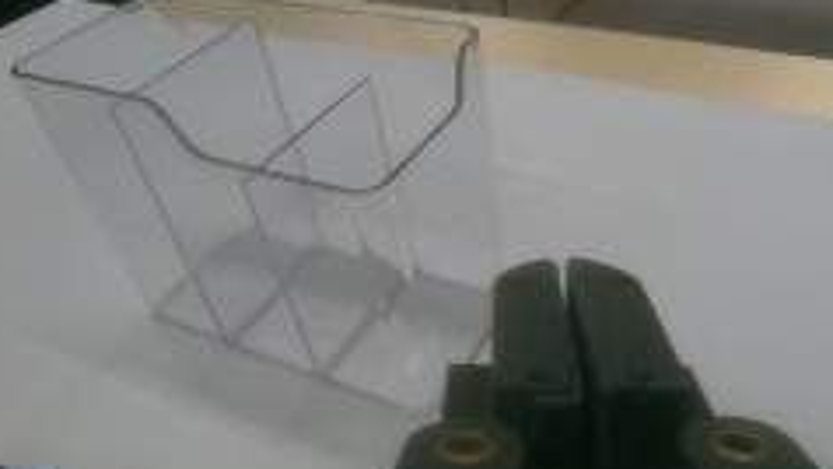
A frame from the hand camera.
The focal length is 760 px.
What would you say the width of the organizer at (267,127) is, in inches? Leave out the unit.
5.2

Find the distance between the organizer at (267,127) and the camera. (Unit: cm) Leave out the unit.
26.8

